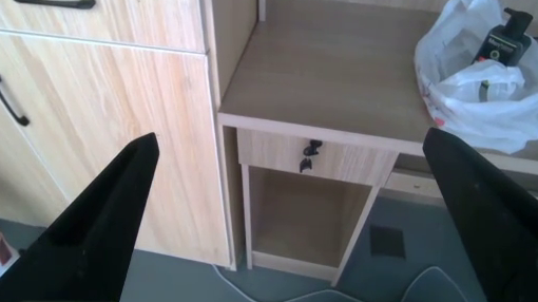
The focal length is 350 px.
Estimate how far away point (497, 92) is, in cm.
48.1
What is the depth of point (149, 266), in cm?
102.3
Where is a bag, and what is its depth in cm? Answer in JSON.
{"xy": [497, 120], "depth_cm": 48.0}
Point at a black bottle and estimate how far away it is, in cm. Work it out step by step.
Position in the image: (506, 43)
Endpoints: (490, 31), (524, 52)
Apparent span = √((524 − 490)² + (52 − 31)²) = 40 px
True span ≈ 6.0 cm
Depth = focal length × true span / apparent span = 350 × 6.0 / 40 = 52.5 cm
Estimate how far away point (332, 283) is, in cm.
97.3
